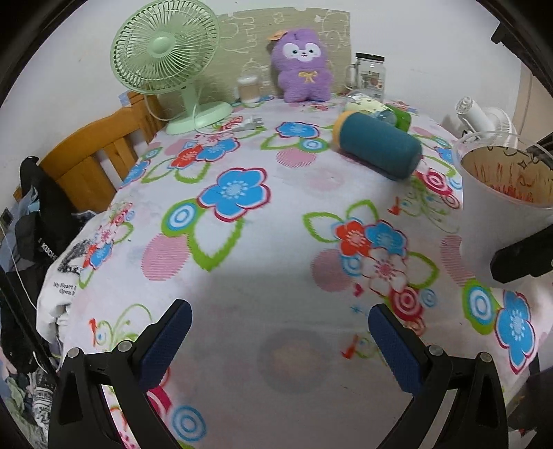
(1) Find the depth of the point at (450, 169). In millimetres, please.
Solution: 239mm
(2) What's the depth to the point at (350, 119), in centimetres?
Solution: 22.5cm
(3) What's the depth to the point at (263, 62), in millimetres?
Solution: 425mm
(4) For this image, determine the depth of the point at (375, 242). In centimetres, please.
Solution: 17.4cm
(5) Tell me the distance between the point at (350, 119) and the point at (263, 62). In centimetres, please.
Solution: 40.9cm
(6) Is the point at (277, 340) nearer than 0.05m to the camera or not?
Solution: no
